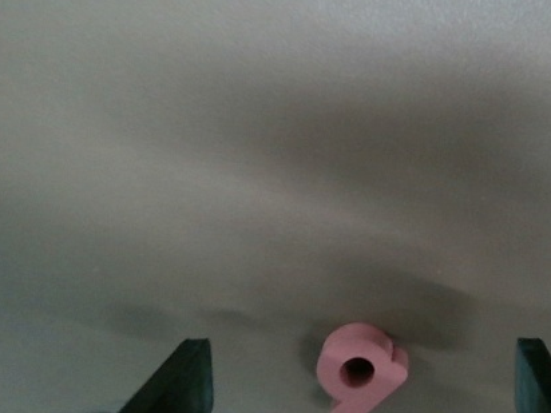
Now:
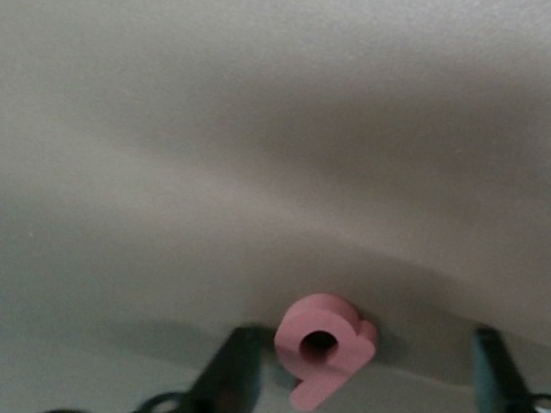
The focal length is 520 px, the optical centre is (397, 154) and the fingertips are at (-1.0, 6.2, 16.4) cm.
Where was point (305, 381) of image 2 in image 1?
[343, 402]
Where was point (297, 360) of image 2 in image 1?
[337, 383]
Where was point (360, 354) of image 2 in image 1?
[394, 378]
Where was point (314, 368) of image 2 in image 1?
[352, 390]
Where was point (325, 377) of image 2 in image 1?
[362, 399]
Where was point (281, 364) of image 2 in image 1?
[321, 386]
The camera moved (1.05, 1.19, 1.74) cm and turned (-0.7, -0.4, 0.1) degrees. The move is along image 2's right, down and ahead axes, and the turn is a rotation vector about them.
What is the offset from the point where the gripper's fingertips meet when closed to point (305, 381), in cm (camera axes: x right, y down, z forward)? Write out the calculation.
In image 1: (343, 402)
Lens distortion: small
Without the rotation = (343, 402) rotated by (0.7, 0.4, -0.1) degrees = (347, 394)
Disparity in x = 347 - 305 = 42 px
Pixels from centre = 347 - 397 = -50 px
Depth = (focal length * move right - pixels from centre * move ahead) / disparity = (520 * 1.05 - (-50) * 1.74) / 42 = (546 - (-87)) / 42 = 633 / 42 = 15.1 cm
Right of the camera = (x - centre x) * depth / focal length = (305 - 397) * 15.1 / 520 = -2.7 cm
Down from the camera = (y - centre y) * depth / focal length = (381 - 154) * 15.1 / 520 = 6.6 cm
From the fingertips = (right, down, depth) - fingertips = (-2.7, 6.6, 15.1) - (-1.0, 6.2, 16.4) = (-1.7, 0.4, -1.3) cm
Would closing now pinch that exact spot? yes
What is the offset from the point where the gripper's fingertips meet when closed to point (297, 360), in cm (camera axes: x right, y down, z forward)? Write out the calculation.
In image 1: (337, 383)
Lens distortion: small
Without the rotation = (337, 383) rotated by (0.7, 0.4, -0.1) degrees = (341, 375)
Disparity in x = 341 - 297 = 44 px
Pixels from centre = 341 - 397 = -56 px
Depth = (focal length * move right - pixels from centre * move ahead) / disparity = (520 * 1.05 - (-56) * 1.74) / 44 = (546 - (-97.44)) / 44 = 643.44 / 44 = 14.6 cm
Right of the camera = (x - centre x) * depth / focal length = (297 - 397) * 14.6 / 520 = -2.8 cm
Down from the camera = (y - centre y) * depth / focal length = (360 - 154) * 14.6 / 520 = 5.8 cm
From the fingertips = (right, down, depth) - fingertips = (-2.8, 5.8, 14.6) - (-1.0, 6.2, 16.4) = (-1.8, -0.4, -1.8) cm
Would closing now pinch that exact spot? yes
